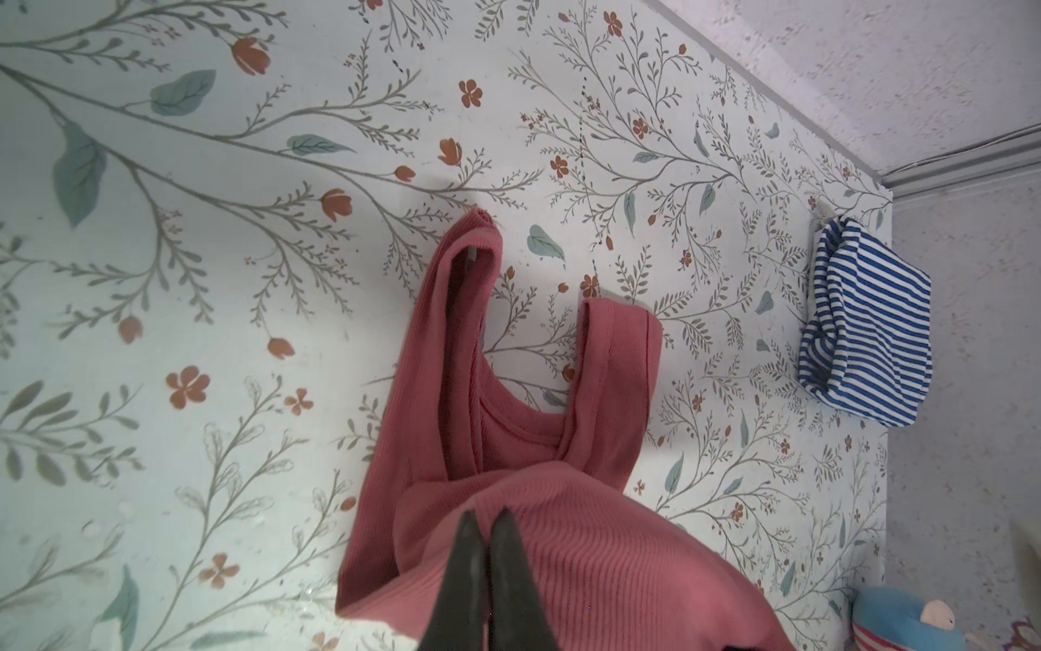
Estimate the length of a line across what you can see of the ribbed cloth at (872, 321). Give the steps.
Physical size ~ 16.7 cm
Edges: (858, 414), (884, 244)
Apparent size = sqrt((884 - 858)**2 + (414 - 244)**2) = 172 px
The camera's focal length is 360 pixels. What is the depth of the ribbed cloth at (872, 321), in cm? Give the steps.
Distance from the camera = focal length * physical size / apparent size = 360 * 16.7 / 172 = 35.0 cm
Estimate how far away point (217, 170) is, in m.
0.17
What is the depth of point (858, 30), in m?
0.35
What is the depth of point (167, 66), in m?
0.16
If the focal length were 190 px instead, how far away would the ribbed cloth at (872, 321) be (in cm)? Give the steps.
Distance from the camera = focal length * physical size / apparent size = 190 * 16.7 / 172 = 18.4 cm
